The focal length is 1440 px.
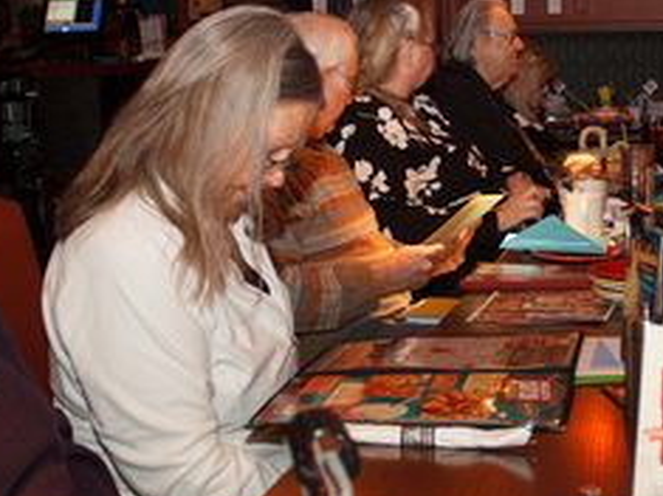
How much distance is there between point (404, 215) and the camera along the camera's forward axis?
13.4 feet

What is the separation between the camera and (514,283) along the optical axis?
10.5 ft

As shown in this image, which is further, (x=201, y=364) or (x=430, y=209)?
(x=430, y=209)

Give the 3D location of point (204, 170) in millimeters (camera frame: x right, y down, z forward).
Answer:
(-196, -121, 2278)

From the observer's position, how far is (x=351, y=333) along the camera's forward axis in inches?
104

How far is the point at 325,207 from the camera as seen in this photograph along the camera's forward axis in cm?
341

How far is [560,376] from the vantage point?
2153mm

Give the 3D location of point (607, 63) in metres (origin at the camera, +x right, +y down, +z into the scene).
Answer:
(1.85, -1.24, 9.48)

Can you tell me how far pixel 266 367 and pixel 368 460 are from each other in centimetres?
56

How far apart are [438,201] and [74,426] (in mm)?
1991

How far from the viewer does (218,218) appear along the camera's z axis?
229 centimetres

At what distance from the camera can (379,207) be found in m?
4.10

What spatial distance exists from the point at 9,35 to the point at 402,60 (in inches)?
289

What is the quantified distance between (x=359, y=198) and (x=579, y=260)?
1.87 feet

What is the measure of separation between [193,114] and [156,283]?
295mm

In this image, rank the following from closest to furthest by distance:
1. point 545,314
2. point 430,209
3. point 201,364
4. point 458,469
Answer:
point 458,469
point 201,364
point 545,314
point 430,209

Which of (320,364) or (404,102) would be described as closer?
(320,364)

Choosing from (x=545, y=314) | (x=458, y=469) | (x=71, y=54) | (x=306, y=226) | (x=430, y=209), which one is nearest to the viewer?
(x=458, y=469)

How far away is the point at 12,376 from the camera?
1984mm

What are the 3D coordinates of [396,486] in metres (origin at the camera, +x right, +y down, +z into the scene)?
(0.08, 0.29, 1.76)

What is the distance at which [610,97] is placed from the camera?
879 cm

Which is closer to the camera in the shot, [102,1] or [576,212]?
[576,212]

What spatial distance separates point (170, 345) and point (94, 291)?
0.45 ft
